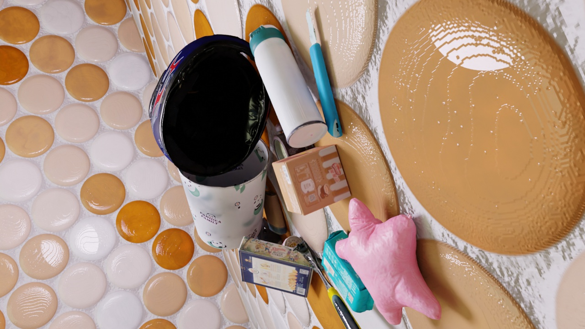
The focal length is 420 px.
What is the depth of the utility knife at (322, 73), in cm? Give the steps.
Opposite edges: (305, 15), (336, 137)
Physical size parallel to the image plane ≈ 19.0 cm
Apparent size = √((336 − 305)² + (137 − 15)²) = 126 px
Depth = focal length × physical size ÷ apparent size = 420 × 19.0 ÷ 126 = 63.3 cm
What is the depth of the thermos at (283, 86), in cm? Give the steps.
Opposite edges: (257, 28), (312, 145)
Physical size parallel to the image plane ≈ 21.5 cm
Apparent size = √((312 − 257)² + (145 − 28)²) = 129 px
Depth = focal length × physical size ÷ apparent size = 420 × 21.5 ÷ 129 = 70.0 cm
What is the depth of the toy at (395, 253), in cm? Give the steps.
Opposite edges: (355, 198), (395, 324)
Physical size parallel to the image plane ≈ 18.6 cm
Apparent size = √((395 − 355)² + (324 − 198)²) = 132 px
Depth = focal length × physical size ÷ apparent size = 420 × 18.6 ÷ 132 = 59.2 cm
